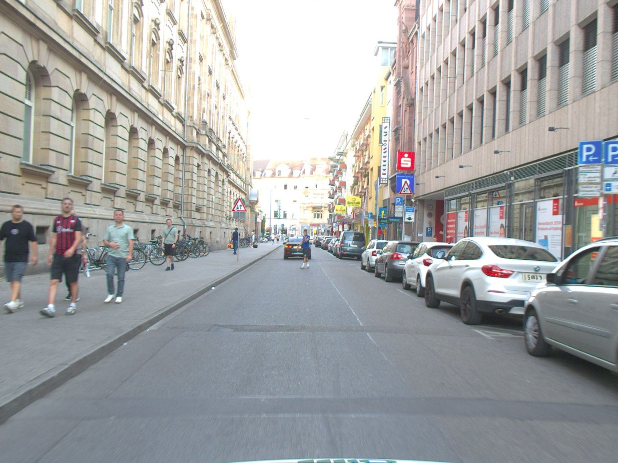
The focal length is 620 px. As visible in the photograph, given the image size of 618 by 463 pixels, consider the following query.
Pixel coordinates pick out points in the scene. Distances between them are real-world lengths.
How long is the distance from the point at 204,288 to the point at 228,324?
629cm

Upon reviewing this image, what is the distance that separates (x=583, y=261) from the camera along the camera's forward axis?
842 centimetres

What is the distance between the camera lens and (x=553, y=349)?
8.41 meters

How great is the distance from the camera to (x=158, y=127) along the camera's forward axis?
3156 cm

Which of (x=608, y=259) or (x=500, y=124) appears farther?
(x=500, y=124)

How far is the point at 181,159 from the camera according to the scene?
38.8 metres

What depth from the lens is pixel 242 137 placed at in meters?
80.0

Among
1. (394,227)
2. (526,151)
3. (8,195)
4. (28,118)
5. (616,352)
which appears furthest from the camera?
(394,227)

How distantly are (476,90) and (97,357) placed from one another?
2460 cm

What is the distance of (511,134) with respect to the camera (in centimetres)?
2330

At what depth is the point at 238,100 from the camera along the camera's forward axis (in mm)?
73382

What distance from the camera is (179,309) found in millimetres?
12900

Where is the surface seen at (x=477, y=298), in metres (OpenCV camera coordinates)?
(3.07, 1.16, 11.34)

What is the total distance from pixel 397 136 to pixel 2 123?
3815cm

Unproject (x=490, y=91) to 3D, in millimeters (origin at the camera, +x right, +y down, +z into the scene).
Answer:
(7764, -5714, 26557)

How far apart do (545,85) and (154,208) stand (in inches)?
783

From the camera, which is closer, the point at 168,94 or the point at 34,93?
the point at 34,93

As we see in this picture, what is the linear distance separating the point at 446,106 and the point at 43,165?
22183mm

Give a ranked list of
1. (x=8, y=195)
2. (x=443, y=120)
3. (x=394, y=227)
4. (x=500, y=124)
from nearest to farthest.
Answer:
(x=8, y=195) → (x=500, y=124) → (x=443, y=120) → (x=394, y=227)

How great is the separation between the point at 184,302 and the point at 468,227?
61.1 feet

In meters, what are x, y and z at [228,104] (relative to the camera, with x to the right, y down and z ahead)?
(-7.54, -11.27, 58.11)

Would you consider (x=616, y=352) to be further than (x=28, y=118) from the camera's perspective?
No

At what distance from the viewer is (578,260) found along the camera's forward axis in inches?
310
